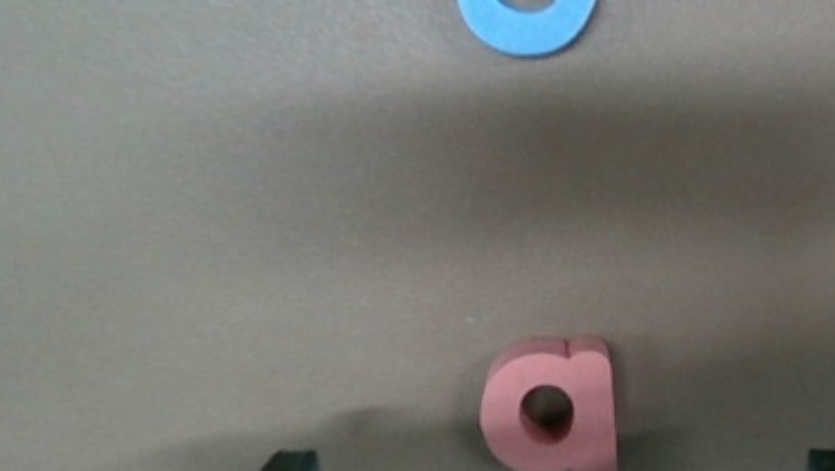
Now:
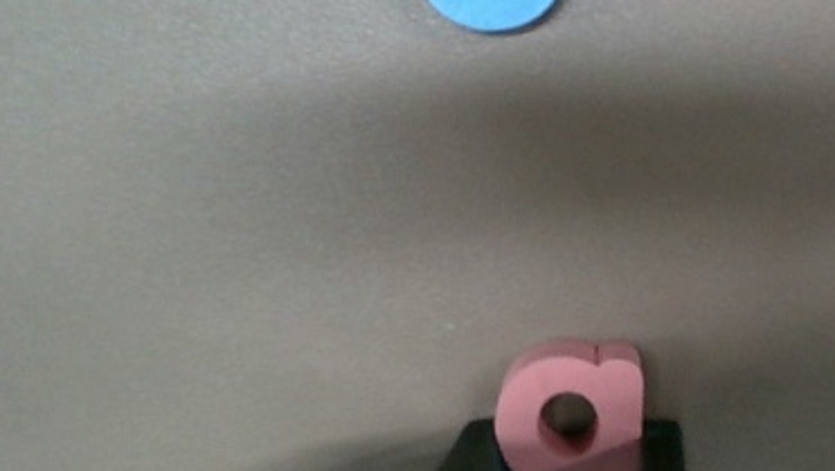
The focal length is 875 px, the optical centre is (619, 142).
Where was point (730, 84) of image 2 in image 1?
[733, 110]
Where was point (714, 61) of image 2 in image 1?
[720, 89]
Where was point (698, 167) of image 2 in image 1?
[702, 183]
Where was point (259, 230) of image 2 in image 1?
[301, 227]
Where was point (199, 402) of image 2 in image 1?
[238, 381]
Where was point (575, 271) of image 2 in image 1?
[586, 273]
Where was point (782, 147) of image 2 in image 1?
[777, 168]
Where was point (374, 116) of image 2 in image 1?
[411, 126]
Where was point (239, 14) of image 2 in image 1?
[293, 30]
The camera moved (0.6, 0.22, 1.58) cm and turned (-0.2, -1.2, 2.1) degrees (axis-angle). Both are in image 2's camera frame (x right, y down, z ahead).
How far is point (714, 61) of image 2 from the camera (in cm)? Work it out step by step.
Same point in image 1: (720, 89)
Lens distortion: small
Corrected for the turn = (720, 89) rotated by (0.2, 1.2, -2.1) degrees = (737, 82)
Disparity in x = 737 - 714 = 23 px
Pixels from centre = 737 - 619 = 118 px
Depth = (focal length * move right - pixels from centre * move ahead) / disparity = (875 * 0.6 - 118 * 1.58) / 23 = (525 - 186.44) / 23 = 338.56 / 23 = 14.7 cm
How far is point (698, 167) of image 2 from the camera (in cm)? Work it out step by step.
Same point in image 1: (702, 183)
Lens distortion: small
Corrected for the turn = (702, 183) rotated by (0.2, 1.2, -2.1) degrees = (722, 177)
Disparity in x = 722 - 698 = 24 px
Pixels from centre = 722 - 619 = 103 px
Depth = (focal length * move right - pixels from centre * move ahead) / disparity = (875 * 0.6 - 103 * 1.58) / 24 = (525 - 162.74) / 24 = 362.26 / 24 = 15.1 cm
